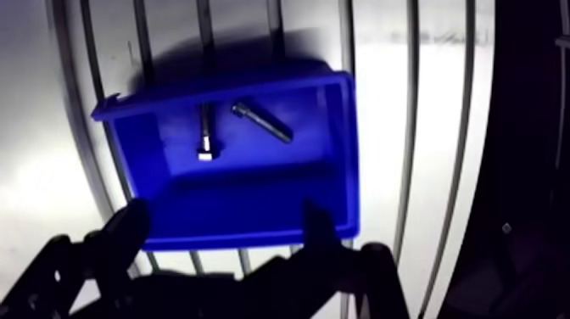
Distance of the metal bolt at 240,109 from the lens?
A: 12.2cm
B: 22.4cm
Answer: B
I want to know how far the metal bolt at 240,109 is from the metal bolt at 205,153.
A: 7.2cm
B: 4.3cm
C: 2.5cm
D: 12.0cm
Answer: B
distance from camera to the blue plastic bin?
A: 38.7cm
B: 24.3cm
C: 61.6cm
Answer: B
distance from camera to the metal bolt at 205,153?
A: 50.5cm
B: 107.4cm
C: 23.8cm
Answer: C
